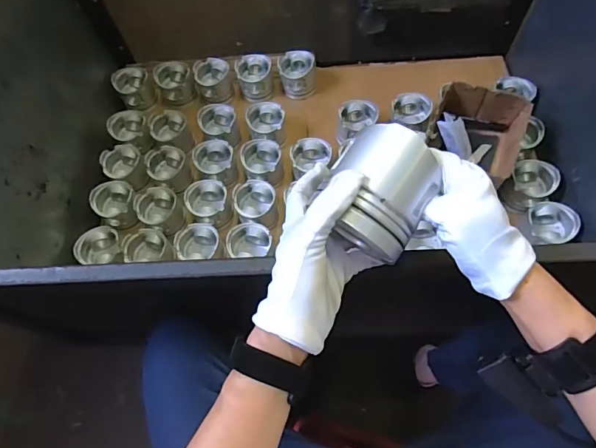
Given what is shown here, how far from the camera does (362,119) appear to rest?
1033 mm

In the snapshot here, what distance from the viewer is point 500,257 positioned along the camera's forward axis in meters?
0.33

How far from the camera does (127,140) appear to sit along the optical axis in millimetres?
1044

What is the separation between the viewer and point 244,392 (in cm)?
31.1

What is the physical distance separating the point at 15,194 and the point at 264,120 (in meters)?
0.56

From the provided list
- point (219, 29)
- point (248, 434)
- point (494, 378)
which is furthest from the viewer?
point (219, 29)

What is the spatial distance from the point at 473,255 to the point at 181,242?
26.80 inches

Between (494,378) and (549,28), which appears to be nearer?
(494,378)

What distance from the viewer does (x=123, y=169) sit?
3.372 ft

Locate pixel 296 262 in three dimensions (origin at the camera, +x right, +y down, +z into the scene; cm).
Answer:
(-0.1, 2.9, 32.5)

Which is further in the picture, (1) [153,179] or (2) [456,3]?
(2) [456,3]

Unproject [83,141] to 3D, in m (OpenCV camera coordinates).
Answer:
(-0.507, -0.195, 0.993)

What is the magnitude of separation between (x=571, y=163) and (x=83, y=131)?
3.534ft

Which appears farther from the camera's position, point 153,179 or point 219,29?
point 219,29

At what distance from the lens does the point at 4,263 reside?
719mm

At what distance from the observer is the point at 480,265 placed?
1.083 ft

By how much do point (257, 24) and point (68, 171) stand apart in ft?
3.38

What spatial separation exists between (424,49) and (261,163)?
72.0cm

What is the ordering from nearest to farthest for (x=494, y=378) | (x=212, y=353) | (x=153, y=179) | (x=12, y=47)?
1. (x=494, y=378)
2. (x=212, y=353)
3. (x=12, y=47)
4. (x=153, y=179)

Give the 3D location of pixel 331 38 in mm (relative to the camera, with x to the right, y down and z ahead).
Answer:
(119, -669, 1518)

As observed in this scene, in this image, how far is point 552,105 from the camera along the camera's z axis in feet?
3.09

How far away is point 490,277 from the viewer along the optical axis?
331 millimetres

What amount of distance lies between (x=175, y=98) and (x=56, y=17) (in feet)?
1.01
